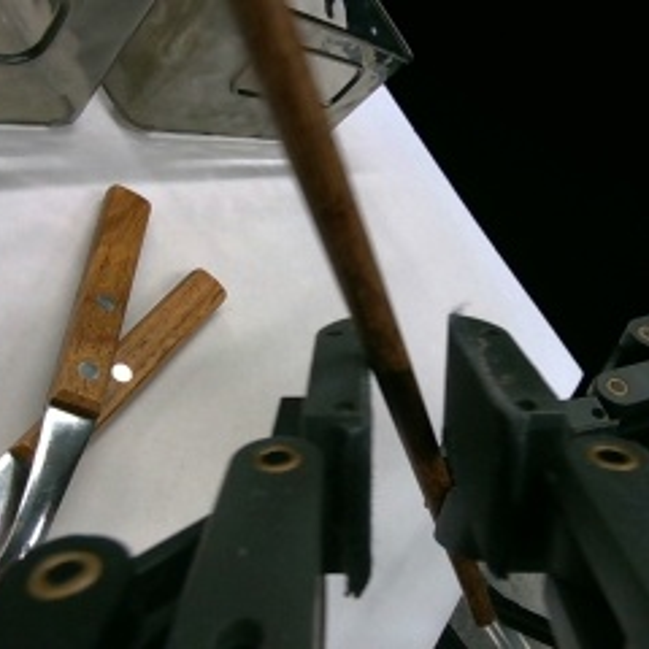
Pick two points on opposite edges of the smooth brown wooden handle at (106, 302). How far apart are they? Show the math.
Real size ≈ 1.4 cm
Edges: (76, 294), (125, 307)
Apparent size = sqrt((125 - 76)^2 + (307 - 294)^2) = 51 px
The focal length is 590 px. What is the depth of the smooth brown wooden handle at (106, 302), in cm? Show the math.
Distance from the camera = focal length * real size / apparent size = 590 * 1.4 / 51 = 16.2 cm
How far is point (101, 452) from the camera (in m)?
0.169
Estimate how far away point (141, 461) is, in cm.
17.7
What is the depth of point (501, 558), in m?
0.080
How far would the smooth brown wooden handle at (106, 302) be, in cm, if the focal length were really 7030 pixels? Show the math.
Distance from the camera = focal length * real size / apparent size = 7030 * 1.4 / 51 = 193.0 cm
